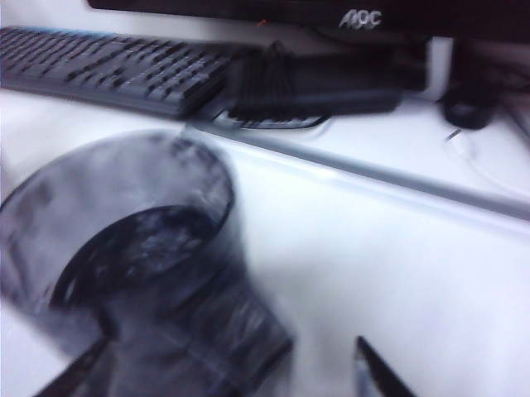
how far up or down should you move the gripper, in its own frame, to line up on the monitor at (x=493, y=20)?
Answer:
Up by 5.7 cm
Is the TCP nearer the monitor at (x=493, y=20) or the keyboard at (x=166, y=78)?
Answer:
The monitor
